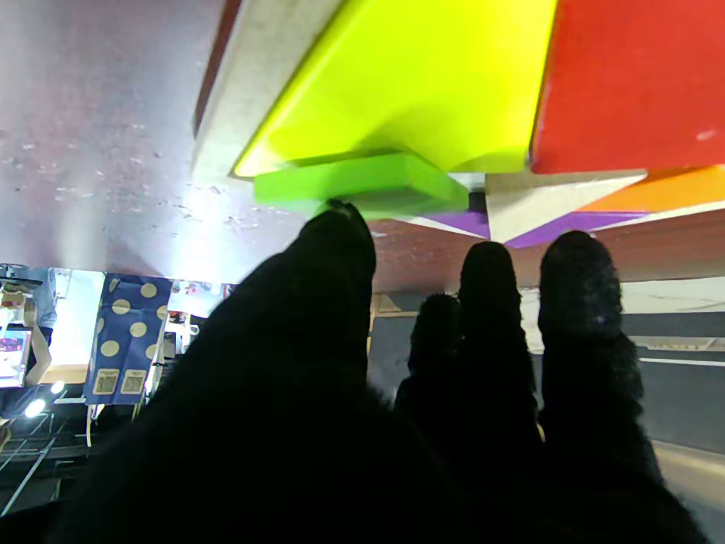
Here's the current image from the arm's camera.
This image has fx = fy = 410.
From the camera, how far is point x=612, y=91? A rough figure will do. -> 3 inches
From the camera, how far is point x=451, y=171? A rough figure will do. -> 4 inches
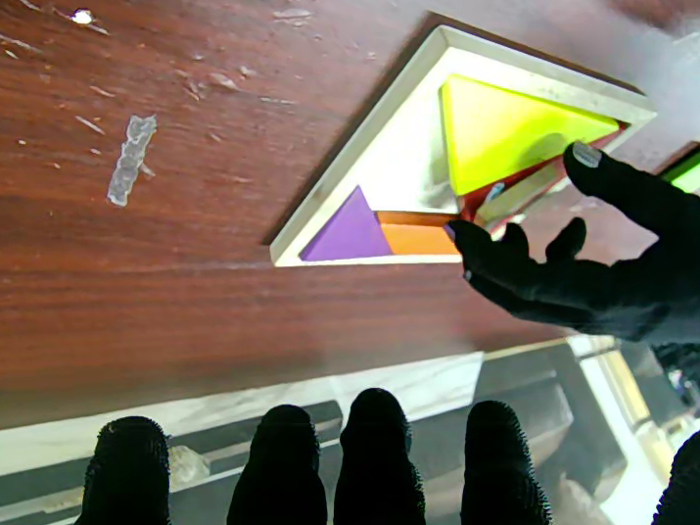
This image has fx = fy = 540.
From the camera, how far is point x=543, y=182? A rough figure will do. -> 12 inches
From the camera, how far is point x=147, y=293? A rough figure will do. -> 13 inches
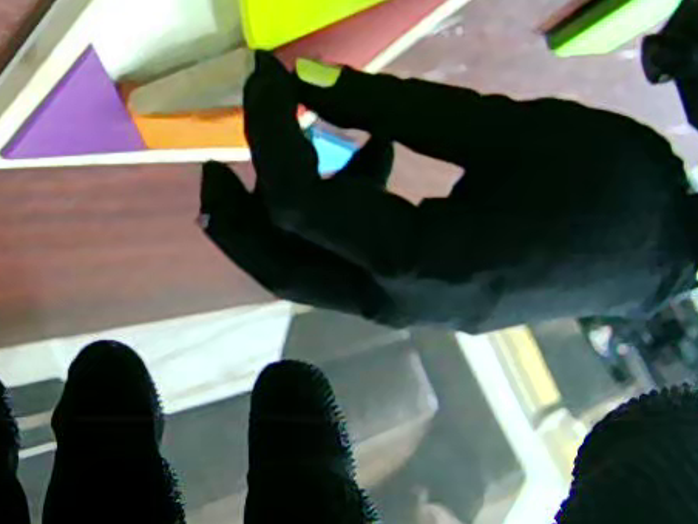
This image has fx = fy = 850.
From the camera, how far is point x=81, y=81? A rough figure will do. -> 11 inches
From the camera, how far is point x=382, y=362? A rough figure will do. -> 39 inches
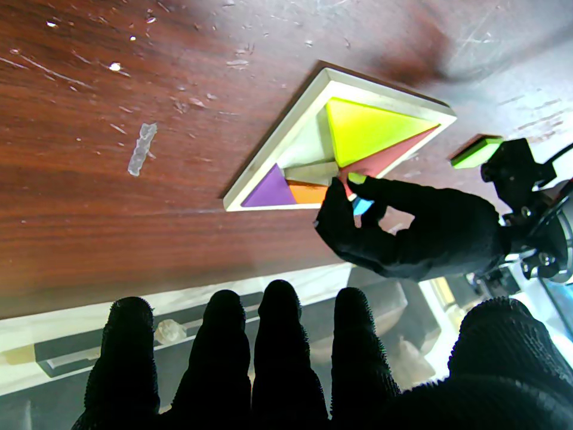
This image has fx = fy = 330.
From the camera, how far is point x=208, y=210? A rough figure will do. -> 13 inches
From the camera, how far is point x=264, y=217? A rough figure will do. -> 15 inches
